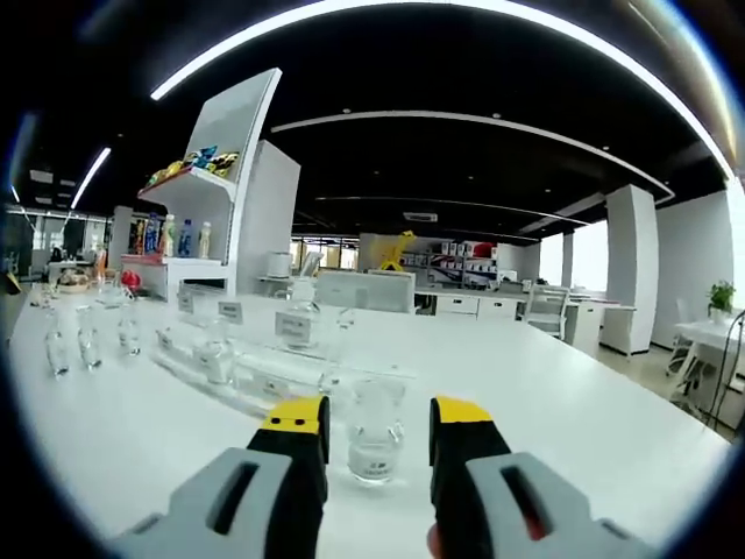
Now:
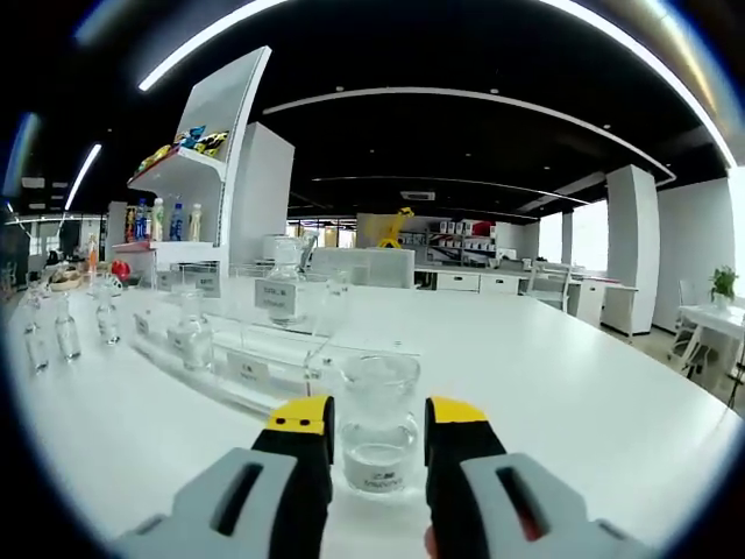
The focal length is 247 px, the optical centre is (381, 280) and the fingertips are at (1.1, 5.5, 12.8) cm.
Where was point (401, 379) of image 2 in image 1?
[400, 397]
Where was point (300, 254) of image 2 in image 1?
[314, 291]
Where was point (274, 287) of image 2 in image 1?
[292, 319]
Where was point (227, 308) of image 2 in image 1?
[248, 332]
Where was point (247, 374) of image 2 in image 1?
[269, 390]
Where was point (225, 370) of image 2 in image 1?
[248, 386]
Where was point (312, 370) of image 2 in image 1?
[325, 389]
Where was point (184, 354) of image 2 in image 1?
[209, 371]
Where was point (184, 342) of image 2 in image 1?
[210, 361]
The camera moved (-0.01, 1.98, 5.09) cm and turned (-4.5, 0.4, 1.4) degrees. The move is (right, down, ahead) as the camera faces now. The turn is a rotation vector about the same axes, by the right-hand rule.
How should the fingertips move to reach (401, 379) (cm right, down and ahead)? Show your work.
Match in image 1: (400, 397)
Lens distortion: small
Corrected for the turn = (400, 397) rotated by (4.5, -0.4, -1.4) degrees = (400, 374)
Disparity in y = 374 − 379 = -5 px, too small to triangulate
Estimated depth ≈ 10.4 cm
Right of the camera ≈ 0.9 cm
Down from the camera ≈ 4.4 cm
From the fingertips = (right, down, depth) − fingertips = (0.9, 4.4, 10.4) − (1.1, 5.5, 12.8) = (-0.2, -1.1, -2.4) cm
Would closing now pinch that exact spot? maybe
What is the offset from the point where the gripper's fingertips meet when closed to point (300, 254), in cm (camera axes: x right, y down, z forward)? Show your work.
Match in image 1: (314, 291)
Lens distortion: too large to triangulate
Estimated depth ≈ 24.7 cm
Right of the camera ≈ -8.4 cm
Down from the camera ≈ -2.7 cm
From the fingertips = (right, down, depth) − fingertips = (-8.4, -2.7, 24.7) − (1.1, 5.5, 12.8) = (-9.5, -8.2, 11.9) cm
Would closing now pinch that exact spot? no
